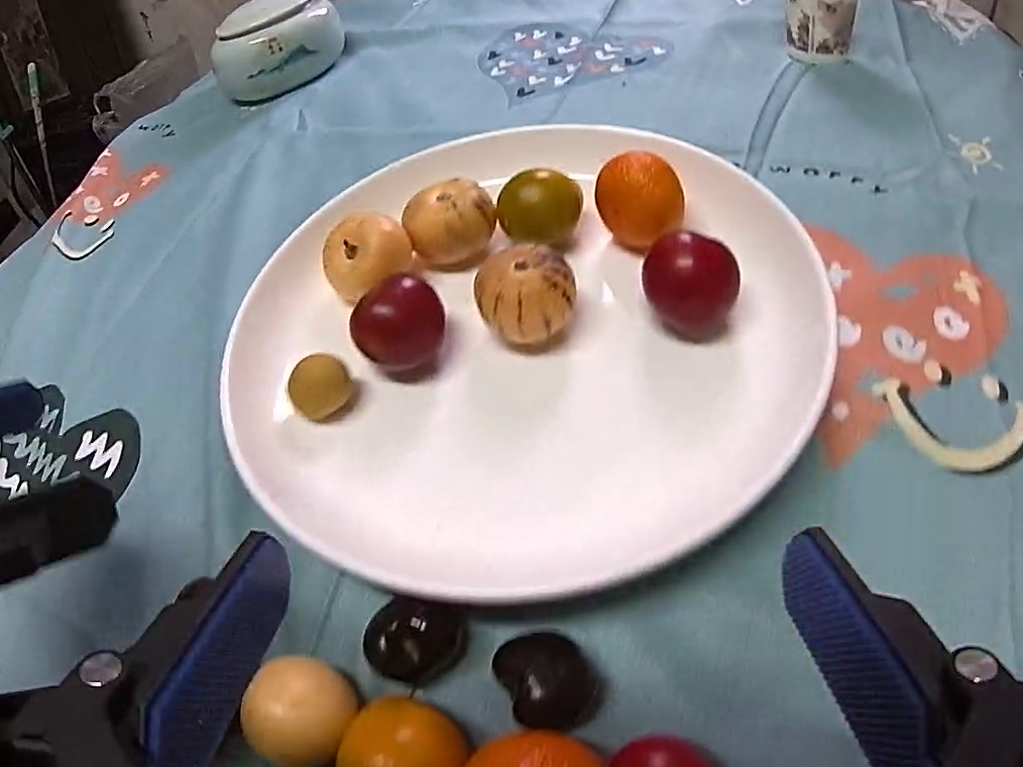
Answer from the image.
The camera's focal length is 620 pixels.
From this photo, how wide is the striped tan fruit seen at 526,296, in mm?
40 mm
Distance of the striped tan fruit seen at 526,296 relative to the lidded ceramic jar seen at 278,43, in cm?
42.4 cm
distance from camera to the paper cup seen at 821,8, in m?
0.386 m
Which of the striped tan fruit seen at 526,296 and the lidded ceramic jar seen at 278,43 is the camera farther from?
the lidded ceramic jar
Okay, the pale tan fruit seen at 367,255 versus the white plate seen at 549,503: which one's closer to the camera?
the white plate
